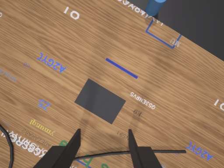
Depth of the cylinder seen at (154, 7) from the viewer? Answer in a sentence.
The cylinder seen at (154, 7) sits about 12.8 cm away.
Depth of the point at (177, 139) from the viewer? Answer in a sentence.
I'd say 15.3 cm.
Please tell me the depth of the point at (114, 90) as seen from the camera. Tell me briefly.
Around 14.9 cm.
